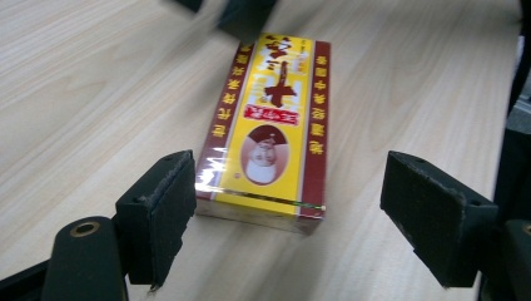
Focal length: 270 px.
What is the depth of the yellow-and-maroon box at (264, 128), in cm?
13.7
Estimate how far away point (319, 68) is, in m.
0.164
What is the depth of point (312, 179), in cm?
12.6
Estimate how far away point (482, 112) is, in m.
0.189
